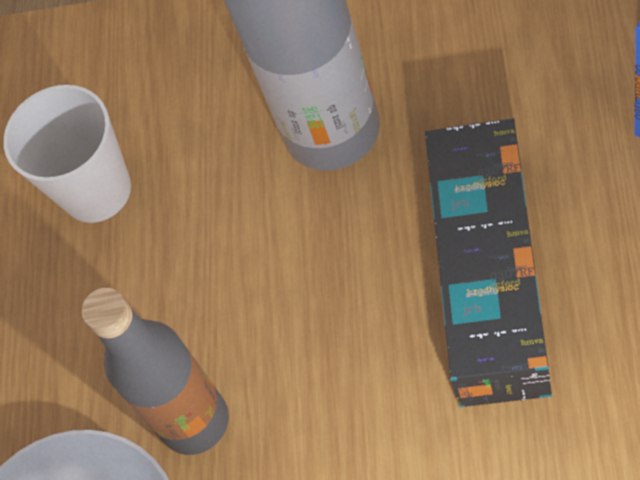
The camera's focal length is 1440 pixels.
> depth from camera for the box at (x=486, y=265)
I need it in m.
The z-distance from the camera to the box at (x=486, y=265) is 1.12 metres.
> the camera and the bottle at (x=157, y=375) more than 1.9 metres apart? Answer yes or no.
no
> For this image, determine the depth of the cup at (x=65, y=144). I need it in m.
The cup at (x=65, y=144) lies at roughly 1.27 metres from the camera.
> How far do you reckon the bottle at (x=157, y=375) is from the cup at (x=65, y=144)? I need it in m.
Straight-line distance, the bottle at (x=157, y=375) to the cup at (x=65, y=144): 0.32 metres.
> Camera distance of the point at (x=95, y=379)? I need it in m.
The point at (x=95, y=379) is at a depth of 1.21 metres.
